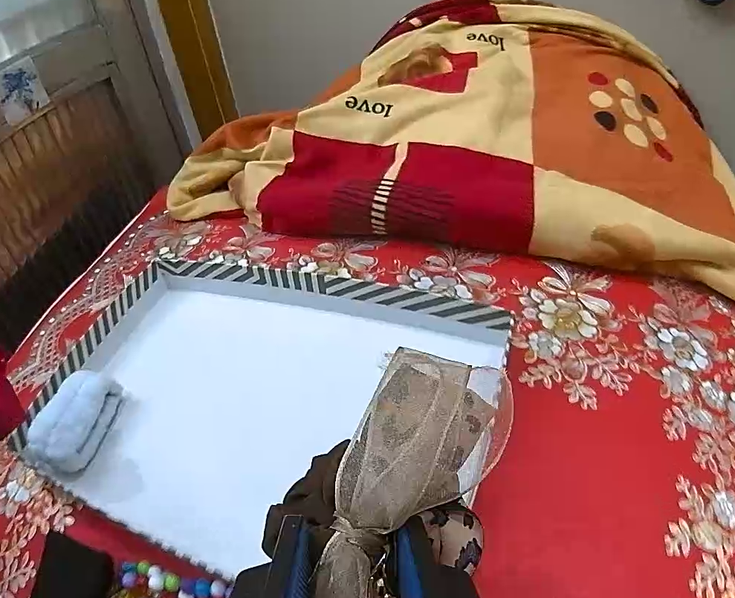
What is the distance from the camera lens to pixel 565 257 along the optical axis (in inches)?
15.73

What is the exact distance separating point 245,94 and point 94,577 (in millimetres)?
865

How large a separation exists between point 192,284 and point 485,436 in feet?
1.18

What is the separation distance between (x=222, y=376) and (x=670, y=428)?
13.25 inches

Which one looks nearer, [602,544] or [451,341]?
[602,544]

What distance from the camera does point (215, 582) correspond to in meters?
0.21

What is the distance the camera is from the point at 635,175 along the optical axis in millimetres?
408

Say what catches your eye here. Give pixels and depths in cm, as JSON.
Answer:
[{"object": "sheer leopard-print ribbon bow", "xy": [414, 430], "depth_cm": 11.8}]

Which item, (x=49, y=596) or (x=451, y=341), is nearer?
(x=49, y=596)

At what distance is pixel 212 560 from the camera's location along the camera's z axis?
0.22 m

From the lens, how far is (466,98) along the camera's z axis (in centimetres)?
48.1

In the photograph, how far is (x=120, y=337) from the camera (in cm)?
37.6

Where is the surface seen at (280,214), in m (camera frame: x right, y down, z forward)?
(-0.088, -0.090, 0.467)

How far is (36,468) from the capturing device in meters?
0.24

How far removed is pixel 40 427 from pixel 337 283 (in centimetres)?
25.3

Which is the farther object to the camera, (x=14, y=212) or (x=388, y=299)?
(x=14, y=212)

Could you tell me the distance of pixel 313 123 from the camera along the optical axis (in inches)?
19.92

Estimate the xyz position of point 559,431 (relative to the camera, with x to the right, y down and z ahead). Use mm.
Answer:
(128, 81, 275)
